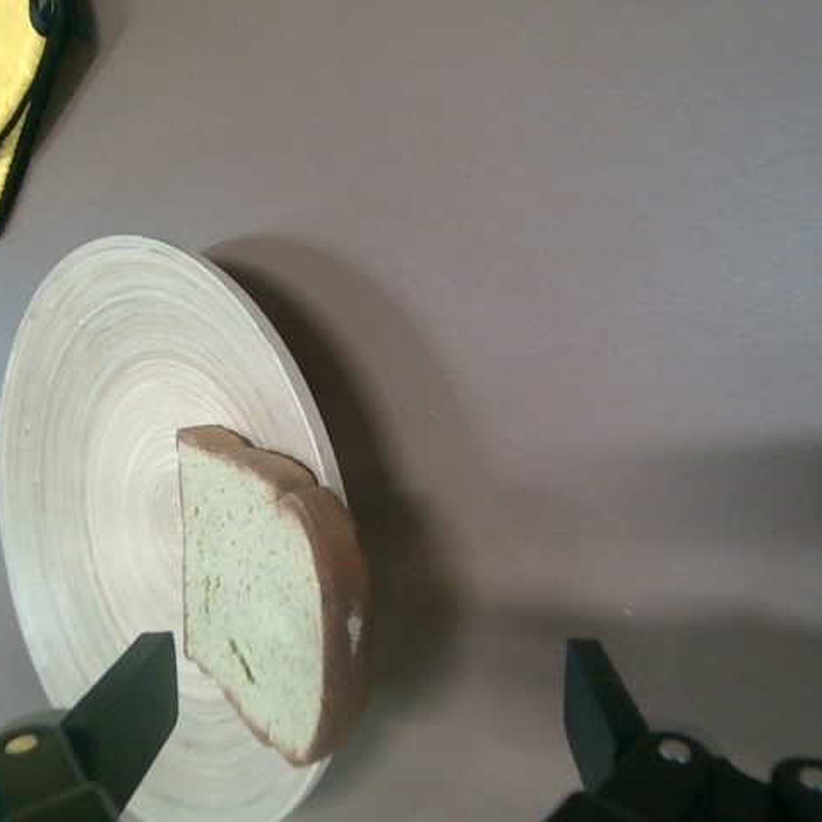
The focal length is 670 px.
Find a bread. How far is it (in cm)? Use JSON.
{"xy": [276, 586], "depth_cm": 24.8}
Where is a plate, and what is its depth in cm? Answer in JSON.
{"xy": [139, 343], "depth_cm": 35.1}
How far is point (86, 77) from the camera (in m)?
0.403
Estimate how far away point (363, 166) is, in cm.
27.8
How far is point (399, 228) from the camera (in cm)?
26.9
